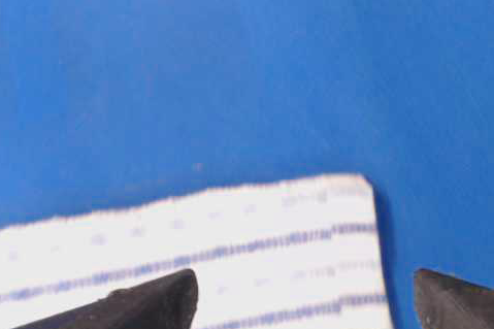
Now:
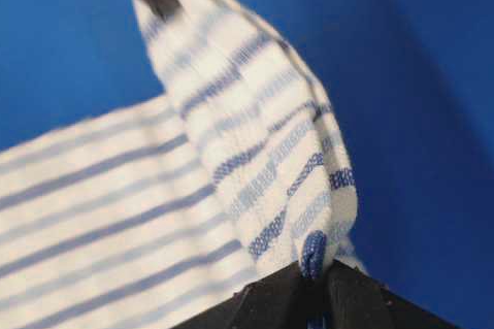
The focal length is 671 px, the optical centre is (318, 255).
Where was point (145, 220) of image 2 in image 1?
out of view
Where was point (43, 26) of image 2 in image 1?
out of view
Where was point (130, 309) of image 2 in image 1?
out of view
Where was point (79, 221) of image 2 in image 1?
out of view
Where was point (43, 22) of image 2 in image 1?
out of view
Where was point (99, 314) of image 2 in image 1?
out of view
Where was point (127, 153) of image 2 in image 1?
out of view
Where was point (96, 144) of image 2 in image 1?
out of view
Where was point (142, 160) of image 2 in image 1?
out of view
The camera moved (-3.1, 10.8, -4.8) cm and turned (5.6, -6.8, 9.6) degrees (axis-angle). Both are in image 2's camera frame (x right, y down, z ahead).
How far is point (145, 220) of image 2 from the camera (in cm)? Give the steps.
Match in image 1: out of view, so can't triangulate
Depth ≈ 26.9 cm
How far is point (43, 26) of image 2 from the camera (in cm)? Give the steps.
Match in image 1: out of view, so can't triangulate
Depth ≈ 30.6 cm
